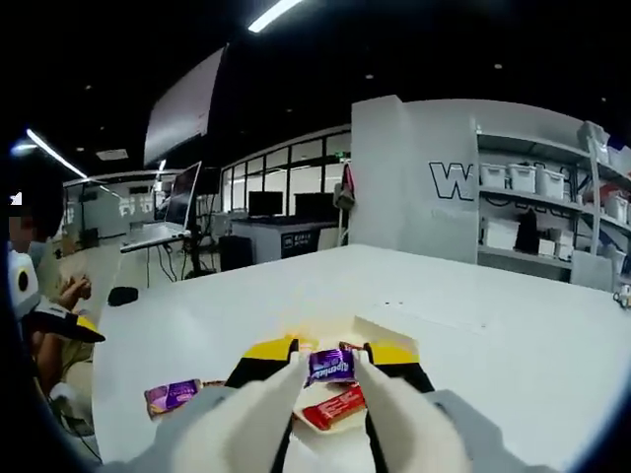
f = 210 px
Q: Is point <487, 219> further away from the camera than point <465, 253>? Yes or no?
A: yes
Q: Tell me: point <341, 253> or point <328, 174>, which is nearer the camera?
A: point <341, 253>
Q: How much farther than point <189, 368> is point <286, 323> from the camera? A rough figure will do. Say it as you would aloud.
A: sixteen centimetres
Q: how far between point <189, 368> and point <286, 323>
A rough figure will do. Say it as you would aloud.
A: twenty centimetres
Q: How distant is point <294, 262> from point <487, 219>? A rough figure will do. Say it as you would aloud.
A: two hundred one centimetres
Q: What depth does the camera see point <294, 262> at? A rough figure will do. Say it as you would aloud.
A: seventy-seven centimetres
